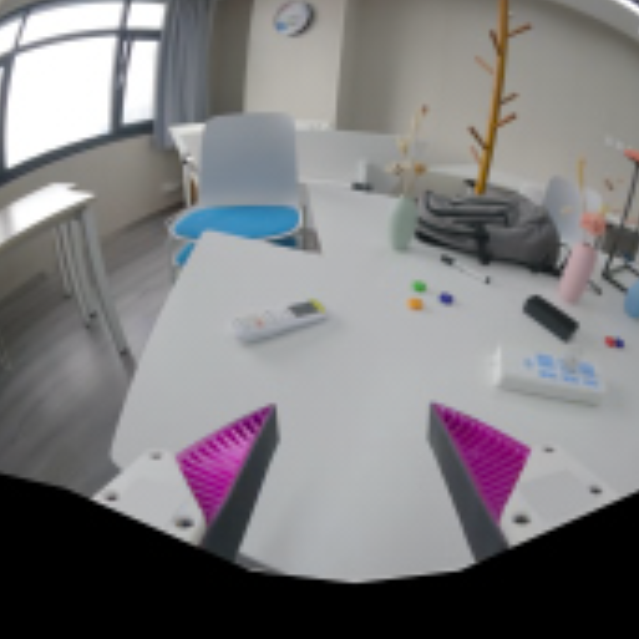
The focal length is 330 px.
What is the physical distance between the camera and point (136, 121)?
229.5cm

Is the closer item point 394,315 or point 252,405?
point 252,405

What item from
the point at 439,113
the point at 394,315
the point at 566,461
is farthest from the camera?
the point at 439,113

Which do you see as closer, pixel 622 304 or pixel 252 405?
pixel 252 405

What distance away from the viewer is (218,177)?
47.60 inches

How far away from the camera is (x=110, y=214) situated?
249.0 centimetres

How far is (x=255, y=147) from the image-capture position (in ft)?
3.822

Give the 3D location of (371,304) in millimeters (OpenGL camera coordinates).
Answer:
(100, 28, -626)

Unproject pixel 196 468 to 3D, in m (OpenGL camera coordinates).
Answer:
(-0.046, -0.056, -0.105)

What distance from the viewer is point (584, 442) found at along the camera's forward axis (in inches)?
13.18

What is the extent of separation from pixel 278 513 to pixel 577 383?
47.2cm

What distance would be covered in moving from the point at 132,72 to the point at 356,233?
2887 millimetres

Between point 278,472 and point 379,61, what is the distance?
310.2 centimetres

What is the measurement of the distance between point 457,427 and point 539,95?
308.7 cm

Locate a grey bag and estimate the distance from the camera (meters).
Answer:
[480,226], 0.784 meters

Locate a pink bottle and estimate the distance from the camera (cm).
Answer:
(588, 255), 57.5 cm

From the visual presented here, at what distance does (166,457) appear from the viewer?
0.337 ft

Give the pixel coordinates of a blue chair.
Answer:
[237,233]

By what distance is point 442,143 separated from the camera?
7.946 feet

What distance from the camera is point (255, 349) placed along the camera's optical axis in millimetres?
505

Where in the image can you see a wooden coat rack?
[502, 76]

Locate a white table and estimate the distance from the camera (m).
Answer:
[349, 375], 0.470 m
